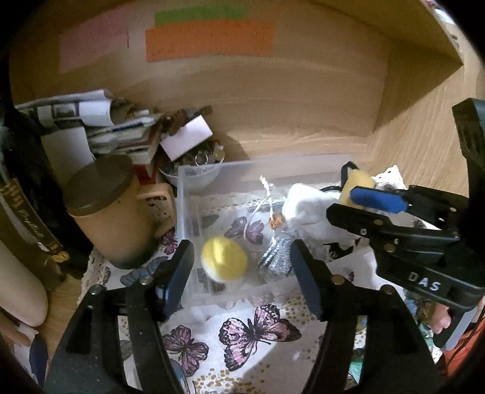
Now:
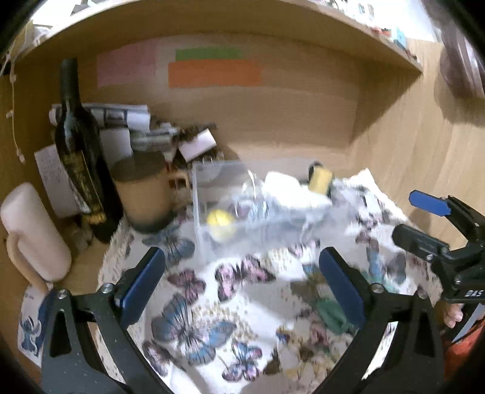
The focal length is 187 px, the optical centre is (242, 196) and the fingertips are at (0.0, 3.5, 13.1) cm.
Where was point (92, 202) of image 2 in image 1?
[46, 240]
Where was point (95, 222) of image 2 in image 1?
[58, 260]
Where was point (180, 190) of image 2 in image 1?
[163, 206]
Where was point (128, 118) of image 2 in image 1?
[81, 112]
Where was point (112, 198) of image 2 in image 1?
[72, 228]
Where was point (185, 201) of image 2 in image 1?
[171, 221]
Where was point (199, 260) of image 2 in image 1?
[196, 315]
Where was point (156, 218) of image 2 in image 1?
[133, 250]
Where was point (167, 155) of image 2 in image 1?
[141, 157]
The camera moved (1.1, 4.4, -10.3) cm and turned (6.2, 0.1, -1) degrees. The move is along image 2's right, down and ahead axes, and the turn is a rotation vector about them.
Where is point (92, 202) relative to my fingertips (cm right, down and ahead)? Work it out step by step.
Same point in image 1: (46, 240)
Lens distortion: too large to triangulate
Depth ≈ 20.2 cm
Right of the camera ≈ -21.1 cm
Down from the camera ≈ 0.9 cm
From the fingertips = (right, down, depth) − fingertips = (-21.1, 0.9, 20.2) − (0.0, 3.5, 13.1) = (-21.1, -2.6, 7.1) cm
Between the fingers? no
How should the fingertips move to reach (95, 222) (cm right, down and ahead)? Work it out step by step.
Same point in image 1: (58, 260)
Lens distortion: too large to triangulate
Depth ≈ 21.7 cm
Right of the camera ≈ -22.3 cm
Down from the camera ≈ 3.9 cm
From the fingertips = (right, down, depth) − fingertips = (-22.3, 3.9, 21.7) − (0.0, 3.5, 13.1) = (-22.3, 0.4, 8.6) cm
Between the fingers? no
